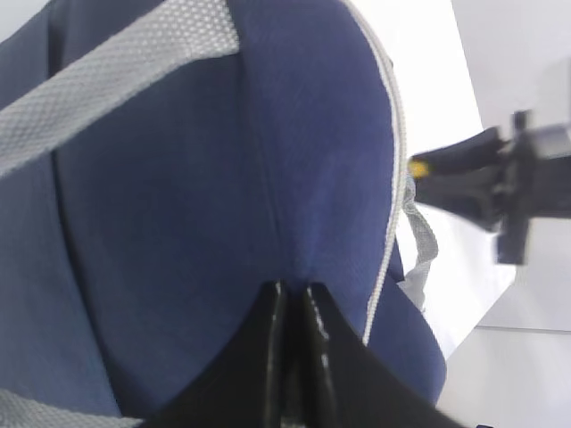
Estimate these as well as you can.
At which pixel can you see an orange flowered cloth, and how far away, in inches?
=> Not found
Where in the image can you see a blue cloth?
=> x=223, y=178
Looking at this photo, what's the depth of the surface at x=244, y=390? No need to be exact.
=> 3 in
